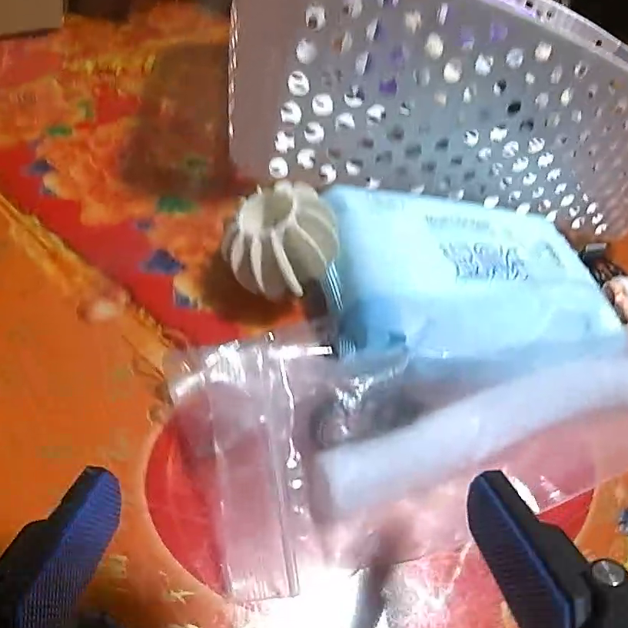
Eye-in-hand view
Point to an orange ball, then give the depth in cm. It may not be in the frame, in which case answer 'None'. None
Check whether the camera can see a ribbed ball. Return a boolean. true
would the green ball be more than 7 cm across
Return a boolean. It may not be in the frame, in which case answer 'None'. None
